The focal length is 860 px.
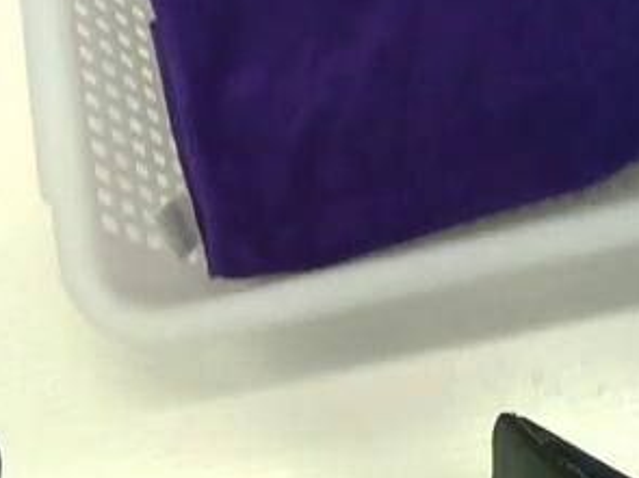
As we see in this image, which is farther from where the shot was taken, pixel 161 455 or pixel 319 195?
pixel 161 455

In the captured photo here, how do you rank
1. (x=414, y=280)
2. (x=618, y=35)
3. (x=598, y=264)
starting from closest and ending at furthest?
(x=414, y=280)
(x=618, y=35)
(x=598, y=264)

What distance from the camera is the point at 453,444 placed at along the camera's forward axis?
1.148 ft

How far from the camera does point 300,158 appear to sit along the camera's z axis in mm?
340

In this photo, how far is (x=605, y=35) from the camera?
1.076 ft

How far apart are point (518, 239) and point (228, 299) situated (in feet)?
0.31

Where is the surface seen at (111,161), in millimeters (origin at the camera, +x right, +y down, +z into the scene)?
(-80, -30, 329)

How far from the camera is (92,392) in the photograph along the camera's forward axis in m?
0.39

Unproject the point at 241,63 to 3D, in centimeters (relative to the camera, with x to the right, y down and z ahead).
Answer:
(-3.2, -7.0, 35.1)

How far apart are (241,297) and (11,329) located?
7.06 inches

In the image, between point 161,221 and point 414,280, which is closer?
point 414,280

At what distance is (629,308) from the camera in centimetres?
35.4

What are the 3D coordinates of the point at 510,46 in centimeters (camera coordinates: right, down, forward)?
(7.1, -7.2, 33.6)

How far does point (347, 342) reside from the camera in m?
0.37

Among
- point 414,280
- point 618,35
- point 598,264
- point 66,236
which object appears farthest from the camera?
point 598,264

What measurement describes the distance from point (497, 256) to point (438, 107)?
9.0 centimetres

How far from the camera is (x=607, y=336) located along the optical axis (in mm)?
352

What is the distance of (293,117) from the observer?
0.34 meters

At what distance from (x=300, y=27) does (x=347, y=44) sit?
21 millimetres

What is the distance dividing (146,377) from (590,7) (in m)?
0.24

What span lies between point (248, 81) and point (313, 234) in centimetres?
6.7

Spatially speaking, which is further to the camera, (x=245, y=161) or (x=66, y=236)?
(x=245, y=161)

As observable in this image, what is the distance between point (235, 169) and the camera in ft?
1.12
